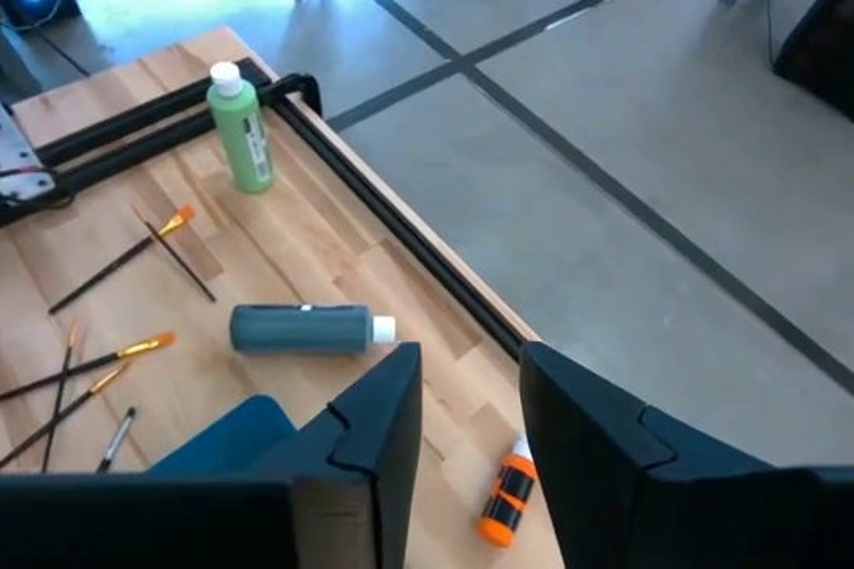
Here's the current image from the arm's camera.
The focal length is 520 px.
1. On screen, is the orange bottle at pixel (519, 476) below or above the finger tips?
The orange bottle at pixel (519, 476) appears below the finger tips in the picture.
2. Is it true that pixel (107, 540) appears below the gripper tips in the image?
Yes.
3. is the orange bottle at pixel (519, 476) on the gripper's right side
Yes.
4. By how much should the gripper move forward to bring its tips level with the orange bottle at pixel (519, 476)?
28.4 cm in the pointing direction.
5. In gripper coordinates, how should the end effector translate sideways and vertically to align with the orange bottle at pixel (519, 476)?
Go 6.7 cm right and 28.2 cm down.
